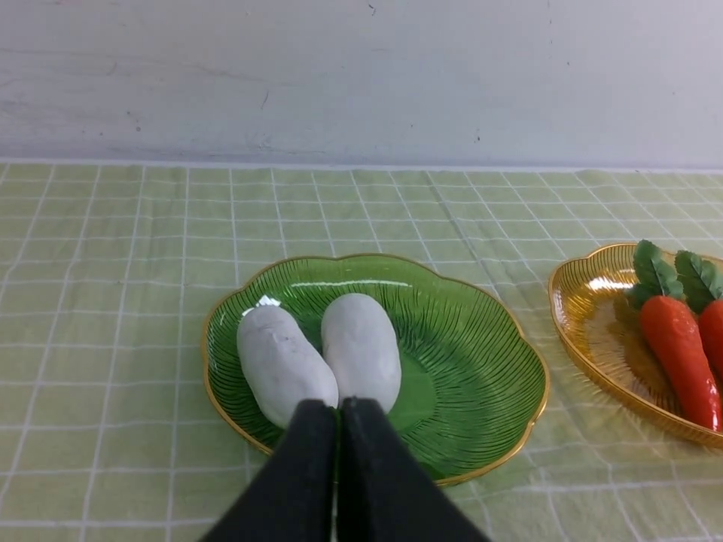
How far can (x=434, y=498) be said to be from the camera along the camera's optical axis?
0.084 meters

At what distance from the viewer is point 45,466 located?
0.417 meters

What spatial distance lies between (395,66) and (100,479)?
0.537 meters

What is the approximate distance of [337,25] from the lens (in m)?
0.717

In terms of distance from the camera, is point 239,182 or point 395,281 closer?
point 395,281

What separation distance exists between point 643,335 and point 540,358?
0.156m

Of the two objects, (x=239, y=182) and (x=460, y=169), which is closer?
(x=239, y=182)

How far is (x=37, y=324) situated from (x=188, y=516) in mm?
220

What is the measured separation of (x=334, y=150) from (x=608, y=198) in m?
0.335

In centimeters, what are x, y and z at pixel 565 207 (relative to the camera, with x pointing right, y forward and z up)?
(23.6, 80.4, 7.4)

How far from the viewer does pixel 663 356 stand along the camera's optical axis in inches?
22.09

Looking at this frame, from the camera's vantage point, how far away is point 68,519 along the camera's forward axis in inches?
15.27

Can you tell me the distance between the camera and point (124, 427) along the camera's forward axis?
0.450m

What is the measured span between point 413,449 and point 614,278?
0.944 feet

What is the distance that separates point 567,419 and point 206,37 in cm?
50.0

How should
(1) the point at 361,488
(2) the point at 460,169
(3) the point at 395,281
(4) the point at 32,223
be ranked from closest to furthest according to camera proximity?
(1) the point at 361,488 < (3) the point at 395,281 < (4) the point at 32,223 < (2) the point at 460,169

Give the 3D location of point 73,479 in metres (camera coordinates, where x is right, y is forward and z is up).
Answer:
(-0.177, 0.411, -0.128)

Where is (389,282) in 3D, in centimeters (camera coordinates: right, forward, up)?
(2.4, 57.4, -1.0)

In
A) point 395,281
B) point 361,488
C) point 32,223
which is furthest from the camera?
point 32,223

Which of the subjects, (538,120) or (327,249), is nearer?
(327,249)

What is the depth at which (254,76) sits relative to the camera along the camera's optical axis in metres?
0.732

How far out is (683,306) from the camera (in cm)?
59.0

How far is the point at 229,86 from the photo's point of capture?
733 millimetres
